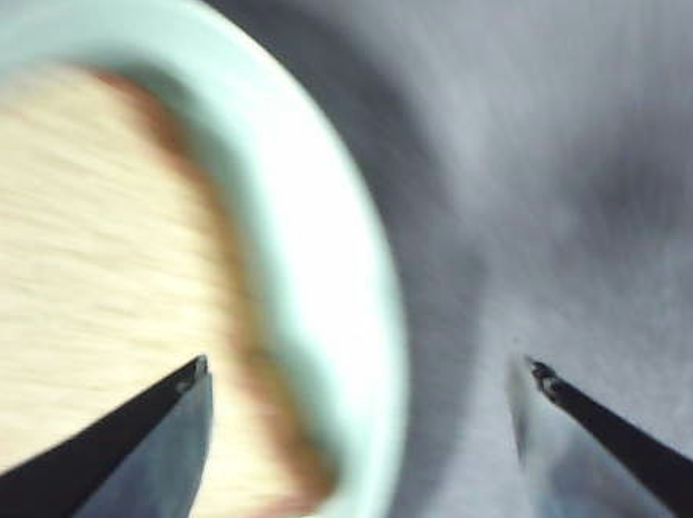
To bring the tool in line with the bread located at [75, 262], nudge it left.
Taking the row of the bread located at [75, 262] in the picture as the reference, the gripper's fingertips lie below it.
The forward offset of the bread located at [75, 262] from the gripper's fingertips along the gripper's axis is 9 cm.
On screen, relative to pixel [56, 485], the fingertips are higher.
